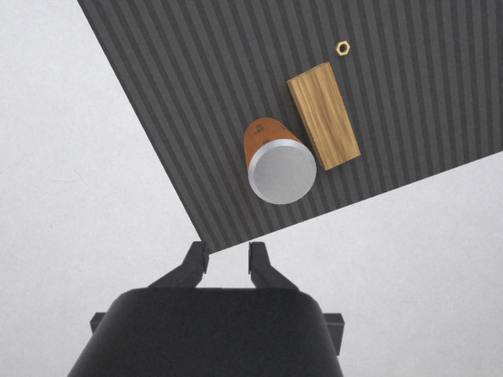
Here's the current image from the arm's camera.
In the wrist camera view, aligning the jaws with the nut near (346, 49) takes a move of 11.8 cm right and 12.8 cm up.
Measured along the approach axis, the fingertips are short of the block near (324, 115) by 16.8 cm.
The depth of the can near (277, 162) is 21.1 cm.
To face the block near (324, 115) head-on, the hand should translate 9.5 cm right and 6.1 cm up.
Depth-wise, along the approach, the nut near (346, 49) lies in front of the fingers by 18.9 cm.
The lateral correction needed for the can near (277, 162) is to the right.
In gripper coordinates, the offset from the fingertips to the spot at (210, 42) is 2.7 cm left, 13.5 cm up and 18.8 cm forward.
Centering the tool tip on the spot at (211, 166) calls for a sideways translation of 3.4 cm left.
